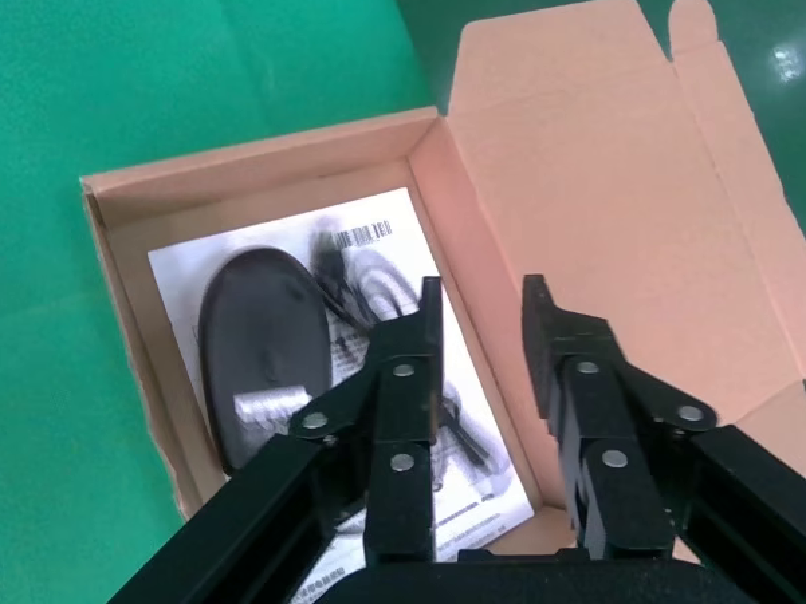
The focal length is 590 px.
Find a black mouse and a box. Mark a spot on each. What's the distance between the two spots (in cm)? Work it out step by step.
Black mouse: at (263, 322), depth ≈ 29.5 cm
Box: at (590, 178), depth ≈ 33.5 cm
Difference across the image ≈ 19.2 cm
Depth difference = 33.5 - 29.5 = 4.0 cm
Distance = sqrt(difference across the image^2 + depth difference^2) = sqrt(19.2^2 + 4.0^2) = 19.6 cm
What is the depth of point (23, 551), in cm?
24.6
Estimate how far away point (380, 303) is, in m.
0.325
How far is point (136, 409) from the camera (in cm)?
27.7
